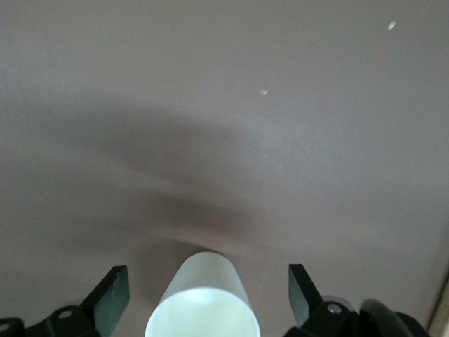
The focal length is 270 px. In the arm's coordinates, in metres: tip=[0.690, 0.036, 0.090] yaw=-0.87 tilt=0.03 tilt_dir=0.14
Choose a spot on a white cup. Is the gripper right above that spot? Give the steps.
White cup: pixel (205, 303)
Where the gripper would land: (212, 225)
Offset right in the picture ≈ -0.007 m
Offset up in the picture ≈ -0.075 m
Picture right, in the arm's axes = (cos(yaw), sin(yaw)) = (cos(-0.87), sin(-0.87)) = (0.645, -0.764)
Picture up, in the arm's axes = (-sin(yaw), cos(yaw)) = (0.764, 0.645)
Move = offset right * picture right + offset up * picture up = -0.007 * (0.645, -0.764) + (-0.075) * (0.764, 0.645) = (-0.062, -0.043) m
Target = tip + move = (0.690, 0.036) + (-0.062, -0.043) = (0.628, -0.007) m
Length of the move = sqrt((-0.062)^2 + (-0.043)^2) = 0.075 m
Lined up (within 0.02 m)? 0.075 >= 0.02, so no
